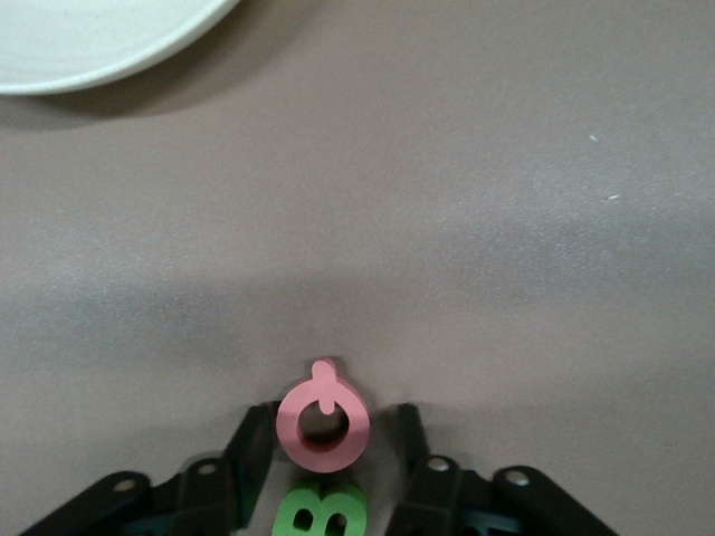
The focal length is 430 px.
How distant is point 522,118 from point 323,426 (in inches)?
5.20

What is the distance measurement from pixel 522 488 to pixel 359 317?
7.6 centimetres

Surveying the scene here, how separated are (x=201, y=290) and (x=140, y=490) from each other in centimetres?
7.1

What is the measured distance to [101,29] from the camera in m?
0.155

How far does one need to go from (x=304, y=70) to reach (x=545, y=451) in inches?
6.42

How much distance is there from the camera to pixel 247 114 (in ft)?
0.518

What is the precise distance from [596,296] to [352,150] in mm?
102

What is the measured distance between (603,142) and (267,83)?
0.403 ft

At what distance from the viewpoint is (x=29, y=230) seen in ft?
0.531

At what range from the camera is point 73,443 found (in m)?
0.162

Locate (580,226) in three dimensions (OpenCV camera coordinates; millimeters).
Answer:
(78, -16, 153)

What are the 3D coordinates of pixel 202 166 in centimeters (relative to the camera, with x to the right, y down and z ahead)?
(-5.8, -3.8, 15.9)

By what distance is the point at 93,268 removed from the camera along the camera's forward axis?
161mm

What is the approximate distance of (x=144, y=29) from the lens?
0.153 meters

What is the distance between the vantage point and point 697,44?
0.151 m

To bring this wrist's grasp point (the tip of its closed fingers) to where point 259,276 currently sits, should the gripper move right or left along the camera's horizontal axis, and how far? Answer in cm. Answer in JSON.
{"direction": "left", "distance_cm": 2.6}

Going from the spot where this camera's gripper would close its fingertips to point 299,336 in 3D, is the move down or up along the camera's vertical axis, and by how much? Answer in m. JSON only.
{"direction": "up", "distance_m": 0.035}

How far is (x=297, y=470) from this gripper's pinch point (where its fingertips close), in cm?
1.9

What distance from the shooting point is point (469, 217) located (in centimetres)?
15.5

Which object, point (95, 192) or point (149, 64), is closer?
point (149, 64)

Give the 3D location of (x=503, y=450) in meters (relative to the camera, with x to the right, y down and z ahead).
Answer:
(0.051, 0.065, 0.154)

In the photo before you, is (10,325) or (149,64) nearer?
(149,64)

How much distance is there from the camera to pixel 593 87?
0.153 m

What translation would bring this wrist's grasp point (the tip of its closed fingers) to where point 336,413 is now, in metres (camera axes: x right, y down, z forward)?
(0.002, -0.007, -0.007)
